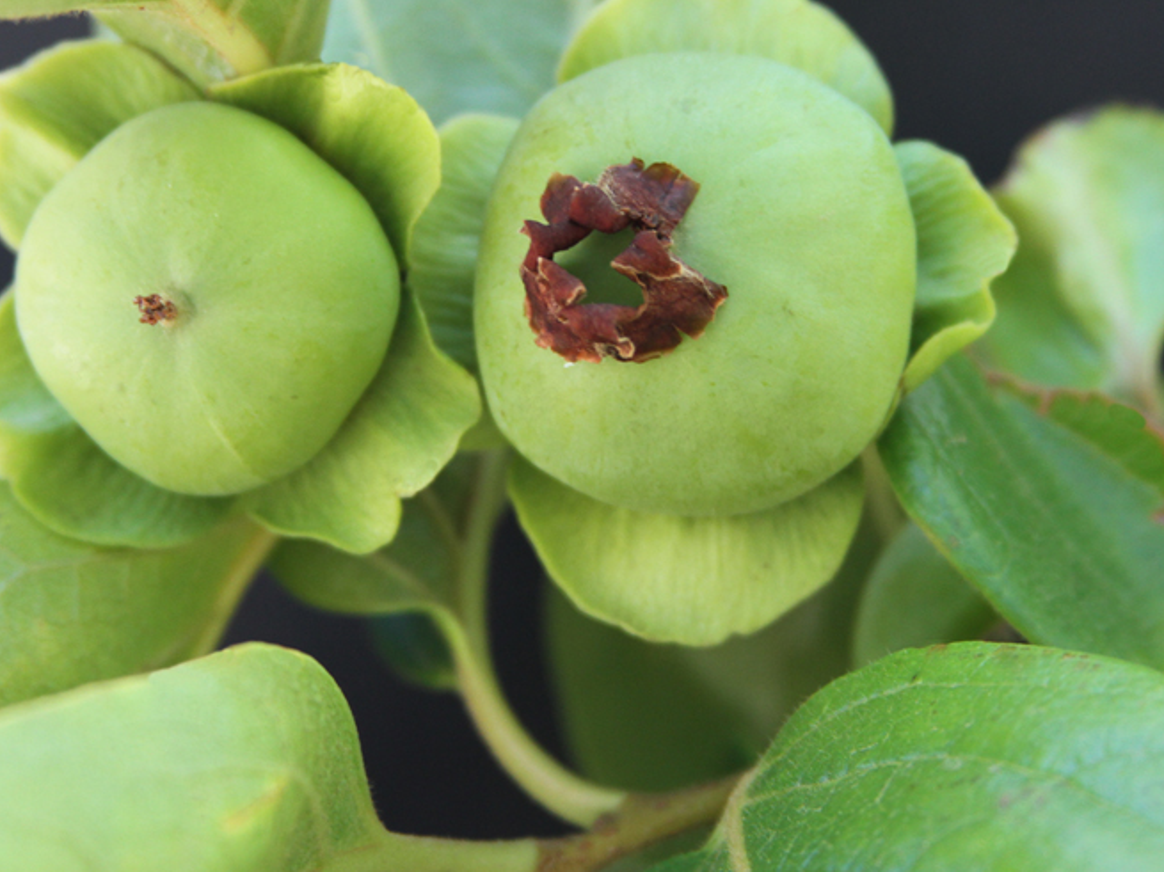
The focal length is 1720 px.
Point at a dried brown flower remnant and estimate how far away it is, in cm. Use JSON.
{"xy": [637, 263], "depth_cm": 10.5}
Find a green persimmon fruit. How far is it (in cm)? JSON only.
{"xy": [743, 242], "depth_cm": 11.0}
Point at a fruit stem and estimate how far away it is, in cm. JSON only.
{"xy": [482, 670], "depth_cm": 15.4}
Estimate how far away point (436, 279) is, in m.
0.126
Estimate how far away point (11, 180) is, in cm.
13.2
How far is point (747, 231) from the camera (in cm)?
11.0
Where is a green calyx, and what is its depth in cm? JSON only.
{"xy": [747, 229], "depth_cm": 11.0}
